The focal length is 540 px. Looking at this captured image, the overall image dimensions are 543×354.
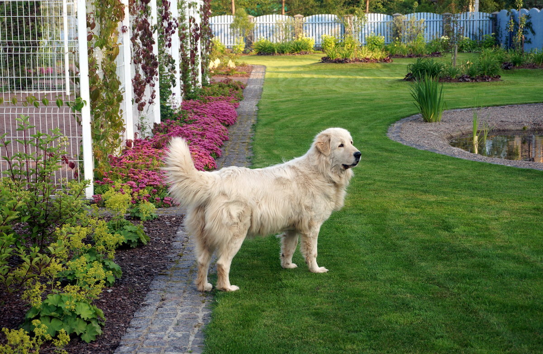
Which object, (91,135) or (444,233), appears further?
(91,135)

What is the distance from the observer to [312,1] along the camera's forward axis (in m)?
50.0

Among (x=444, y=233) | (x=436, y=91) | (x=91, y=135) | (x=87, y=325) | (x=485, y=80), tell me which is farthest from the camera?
(x=485, y=80)

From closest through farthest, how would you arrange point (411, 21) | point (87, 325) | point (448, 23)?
point (87, 325)
point (448, 23)
point (411, 21)

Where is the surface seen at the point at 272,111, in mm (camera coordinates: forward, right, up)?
(16938, 36, 2073)

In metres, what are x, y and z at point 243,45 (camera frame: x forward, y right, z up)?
(34.41, -1.81, 8.41)

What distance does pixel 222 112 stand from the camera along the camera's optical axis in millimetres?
15016

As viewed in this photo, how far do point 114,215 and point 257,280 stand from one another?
2.56m

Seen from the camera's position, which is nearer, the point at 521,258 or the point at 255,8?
the point at 521,258

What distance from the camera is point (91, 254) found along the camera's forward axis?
5.27 m

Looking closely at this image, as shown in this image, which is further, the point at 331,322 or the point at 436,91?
the point at 436,91

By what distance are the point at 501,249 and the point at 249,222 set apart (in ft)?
9.59

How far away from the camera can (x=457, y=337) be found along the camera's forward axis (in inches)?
162

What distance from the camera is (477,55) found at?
97.1 feet

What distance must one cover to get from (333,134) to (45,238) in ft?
9.98

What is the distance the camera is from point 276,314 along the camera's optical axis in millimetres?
4645

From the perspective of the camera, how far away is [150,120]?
11.9 m

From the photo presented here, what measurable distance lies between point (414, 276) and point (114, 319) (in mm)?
2877

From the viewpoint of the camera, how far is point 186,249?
6398mm

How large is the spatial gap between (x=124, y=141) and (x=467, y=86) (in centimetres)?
1548

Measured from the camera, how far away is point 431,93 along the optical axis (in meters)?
14.2

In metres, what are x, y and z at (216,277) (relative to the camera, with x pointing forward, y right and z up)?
(5.61, -0.58, -1.05)

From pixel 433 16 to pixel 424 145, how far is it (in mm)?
30118
